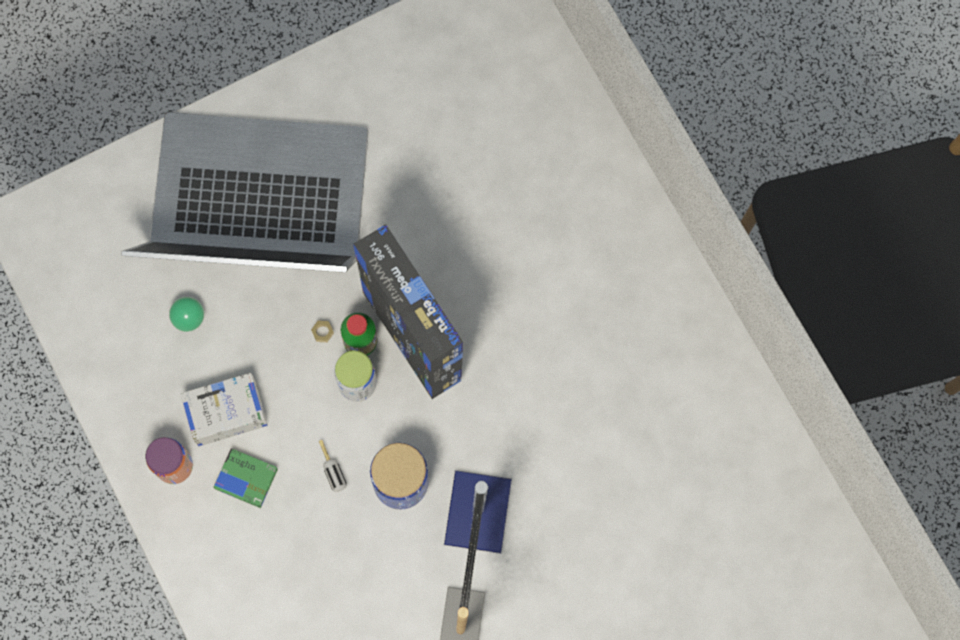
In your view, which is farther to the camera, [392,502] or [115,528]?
[115,528]

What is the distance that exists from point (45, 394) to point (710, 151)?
58.62 inches

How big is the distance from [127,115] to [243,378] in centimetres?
116.8

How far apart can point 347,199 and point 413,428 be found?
1.300ft

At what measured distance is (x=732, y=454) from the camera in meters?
2.73

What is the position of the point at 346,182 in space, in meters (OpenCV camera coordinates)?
(-0.221, -0.227, 2.813)

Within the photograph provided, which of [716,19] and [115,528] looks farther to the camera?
[716,19]

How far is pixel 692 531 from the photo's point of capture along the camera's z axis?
2702mm

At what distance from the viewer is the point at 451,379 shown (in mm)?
2682

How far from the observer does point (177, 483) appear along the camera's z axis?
269.3 centimetres

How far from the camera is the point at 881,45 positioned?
3.72 metres

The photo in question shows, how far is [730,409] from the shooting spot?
2749mm

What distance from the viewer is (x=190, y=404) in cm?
266.9

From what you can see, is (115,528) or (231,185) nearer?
(231,185)

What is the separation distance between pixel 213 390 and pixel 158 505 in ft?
0.67

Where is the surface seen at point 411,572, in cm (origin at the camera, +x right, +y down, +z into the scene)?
(-10.8, 39.7, 267.8)

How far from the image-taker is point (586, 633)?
2.66 meters
